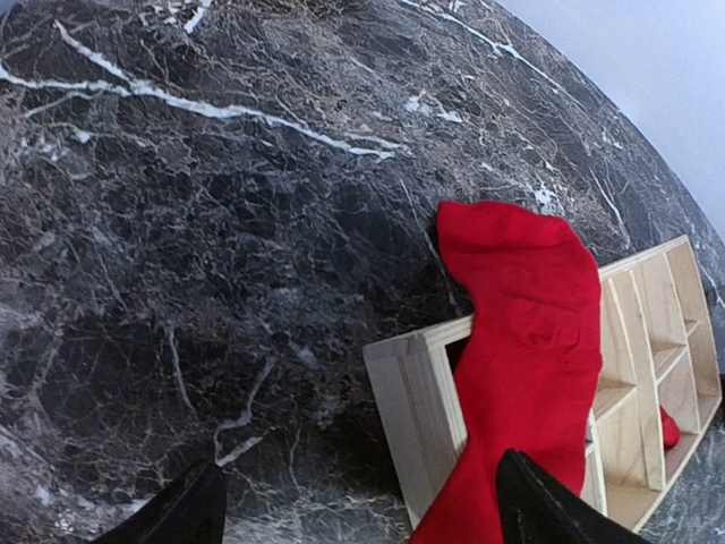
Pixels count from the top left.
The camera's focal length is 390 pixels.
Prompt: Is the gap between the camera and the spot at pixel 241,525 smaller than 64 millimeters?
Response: no

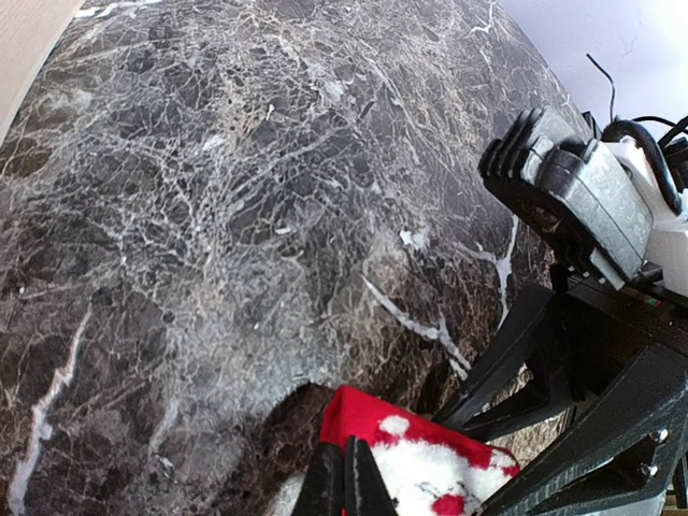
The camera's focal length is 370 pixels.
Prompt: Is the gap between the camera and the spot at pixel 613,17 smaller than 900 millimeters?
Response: yes

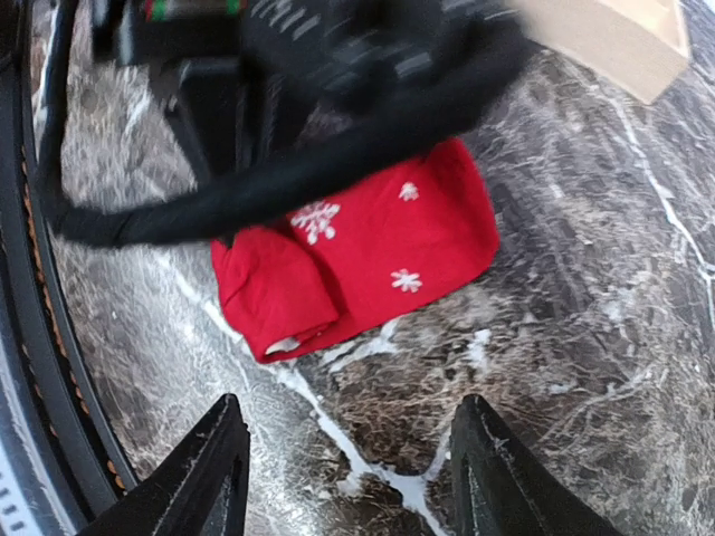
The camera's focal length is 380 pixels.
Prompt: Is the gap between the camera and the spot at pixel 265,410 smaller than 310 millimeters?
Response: yes

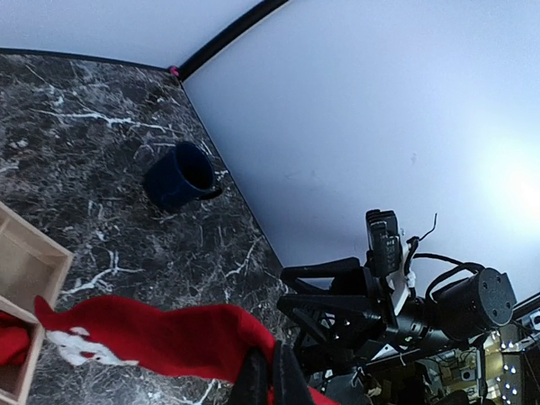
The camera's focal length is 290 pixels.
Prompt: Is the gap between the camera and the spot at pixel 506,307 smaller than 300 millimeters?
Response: yes

